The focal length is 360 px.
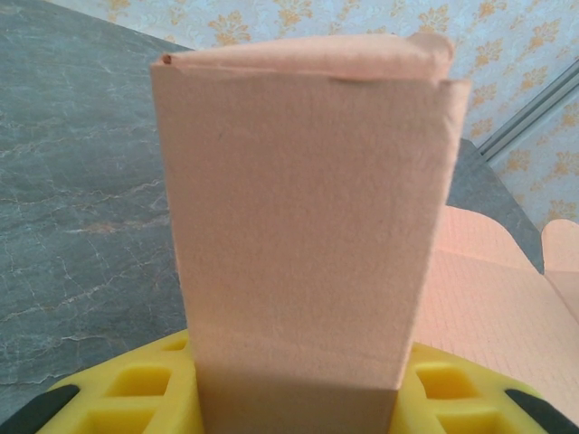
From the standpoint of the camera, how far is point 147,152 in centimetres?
33.7

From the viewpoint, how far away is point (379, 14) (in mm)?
513

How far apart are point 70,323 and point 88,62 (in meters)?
0.286

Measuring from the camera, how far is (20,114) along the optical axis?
297 mm

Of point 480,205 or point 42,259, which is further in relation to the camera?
point 480,205

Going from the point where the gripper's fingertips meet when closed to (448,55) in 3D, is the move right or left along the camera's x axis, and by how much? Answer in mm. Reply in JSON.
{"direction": "right", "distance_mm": 18}

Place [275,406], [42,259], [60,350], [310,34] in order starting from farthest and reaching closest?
[310,34] > [42,259] > [60,350] > [275,406]

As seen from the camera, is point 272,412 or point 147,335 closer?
point 272,412

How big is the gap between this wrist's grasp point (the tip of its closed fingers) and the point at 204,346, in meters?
0.035

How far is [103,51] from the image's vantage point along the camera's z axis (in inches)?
15.63

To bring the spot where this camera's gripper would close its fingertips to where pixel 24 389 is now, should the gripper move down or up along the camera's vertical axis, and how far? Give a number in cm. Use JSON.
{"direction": "down", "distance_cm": 5.9}

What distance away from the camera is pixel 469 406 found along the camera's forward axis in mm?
57

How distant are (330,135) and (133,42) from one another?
1.564 feet

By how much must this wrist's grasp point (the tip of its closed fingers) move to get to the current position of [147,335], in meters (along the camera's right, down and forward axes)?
(-0.093, 0.045, 0.145)

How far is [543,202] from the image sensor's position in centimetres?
70.5

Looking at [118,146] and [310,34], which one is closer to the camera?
[118,146]

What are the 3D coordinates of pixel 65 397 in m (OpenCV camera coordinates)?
(-0.038, 0.031, 0.060)

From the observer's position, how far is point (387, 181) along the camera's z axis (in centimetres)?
4.7

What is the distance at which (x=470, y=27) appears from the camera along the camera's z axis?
0.562m

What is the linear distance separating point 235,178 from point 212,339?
0.031 m

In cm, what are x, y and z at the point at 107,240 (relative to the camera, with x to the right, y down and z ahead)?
(-13.4, 1.7, 26.6)

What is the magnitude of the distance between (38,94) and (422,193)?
37.9 centimetres

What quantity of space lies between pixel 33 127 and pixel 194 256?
12.55 inches

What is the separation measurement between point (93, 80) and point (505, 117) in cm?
77.6

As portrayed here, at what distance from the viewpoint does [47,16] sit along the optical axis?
0.389 m

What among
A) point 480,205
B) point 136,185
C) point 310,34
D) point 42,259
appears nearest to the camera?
point 42,259

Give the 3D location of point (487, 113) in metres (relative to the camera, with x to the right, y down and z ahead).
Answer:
(0.419, -0.216, 0.732)
